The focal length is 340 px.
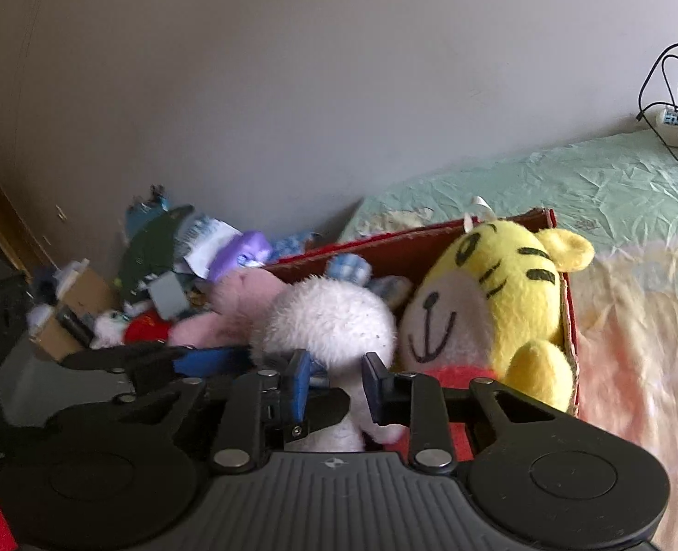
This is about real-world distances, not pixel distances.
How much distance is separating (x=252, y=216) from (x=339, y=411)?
74.7 centimetres

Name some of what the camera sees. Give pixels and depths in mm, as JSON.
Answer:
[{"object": "pink plush", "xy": [244, 297], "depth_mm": 245}, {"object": "red cardboard box", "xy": [428, 246], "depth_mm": 234}, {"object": "white plush", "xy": [331, 320], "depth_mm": 158}, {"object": "bed", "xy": [613, 191], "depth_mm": 321}, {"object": "yellow tiger", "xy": [507, 297], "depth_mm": 133}]

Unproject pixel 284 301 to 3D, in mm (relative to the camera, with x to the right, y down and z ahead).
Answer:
(-27, 13, 170)

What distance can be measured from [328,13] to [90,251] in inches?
59.81

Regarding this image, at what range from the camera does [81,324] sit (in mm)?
770

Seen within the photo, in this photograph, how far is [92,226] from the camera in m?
1.173

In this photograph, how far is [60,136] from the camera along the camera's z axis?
2.857 feet

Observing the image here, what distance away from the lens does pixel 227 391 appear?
0.274 ft

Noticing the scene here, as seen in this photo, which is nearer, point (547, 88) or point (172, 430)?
point (172, 430)

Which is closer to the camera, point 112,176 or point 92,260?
point 112,176

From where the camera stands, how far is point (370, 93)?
52.9 centimetres

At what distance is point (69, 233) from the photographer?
1327mm

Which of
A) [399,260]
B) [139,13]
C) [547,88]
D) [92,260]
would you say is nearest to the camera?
[399,260]

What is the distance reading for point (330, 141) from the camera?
0.620m

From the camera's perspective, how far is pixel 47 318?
78.3 cm

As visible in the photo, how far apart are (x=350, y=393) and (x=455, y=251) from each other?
0.090 meters

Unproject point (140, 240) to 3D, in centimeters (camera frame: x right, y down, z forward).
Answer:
(-44.8, -7.8, 68.1)

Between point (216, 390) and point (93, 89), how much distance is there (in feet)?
3.503
